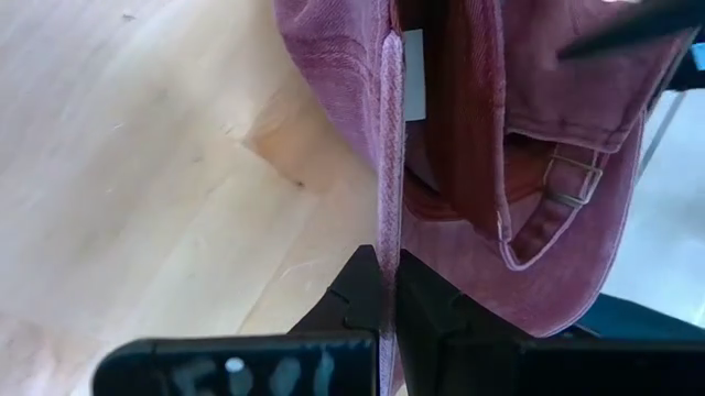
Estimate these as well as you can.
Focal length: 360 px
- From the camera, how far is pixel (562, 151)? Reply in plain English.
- Maybe 157 mm.
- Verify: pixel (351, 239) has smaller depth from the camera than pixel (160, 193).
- no
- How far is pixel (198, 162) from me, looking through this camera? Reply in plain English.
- Pixel (198, 162) sits about 139 mm away.
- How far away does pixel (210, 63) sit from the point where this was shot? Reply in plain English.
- It's about 134 mm away.
